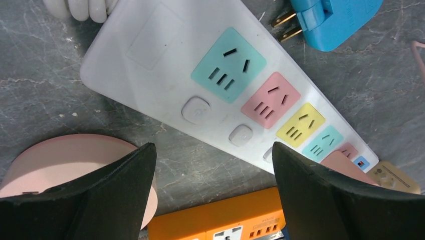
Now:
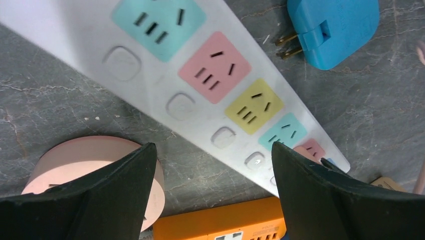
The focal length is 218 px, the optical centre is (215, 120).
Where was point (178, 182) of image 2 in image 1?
[171, 179]
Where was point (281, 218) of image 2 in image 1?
[282, 212]
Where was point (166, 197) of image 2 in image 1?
[159, 195]
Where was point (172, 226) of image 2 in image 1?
[167, 225]
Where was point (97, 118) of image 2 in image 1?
[74, 114]
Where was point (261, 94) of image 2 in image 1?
moved
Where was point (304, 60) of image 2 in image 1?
[303, 41]
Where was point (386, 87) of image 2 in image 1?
[388, 68]
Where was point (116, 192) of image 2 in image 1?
on the gripper
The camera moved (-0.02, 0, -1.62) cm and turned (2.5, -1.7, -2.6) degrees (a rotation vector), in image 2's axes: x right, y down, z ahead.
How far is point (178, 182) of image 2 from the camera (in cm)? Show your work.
In image 1: (171, 179)
Lens distortion: small
With the camera's turn undone = (171, 179) rotated by (-2.5, 1.7, 2.6) degrees = (174, 187)
Parallax in y = 187 − 182 = 5 px, too small to triangulate
Estimated depth ≈ 21.7 cm
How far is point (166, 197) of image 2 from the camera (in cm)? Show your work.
In image 1: (159, 195)
Lens distortion: small
With the camera's turn undone = (159, 195) rotated by (-2.5, 1.7, 2.6) degrees = (161, 203)
Parallax in y = 203 − 197 = 6 px, too small to triangulate
Estimated depth ≈ 22.4 cm
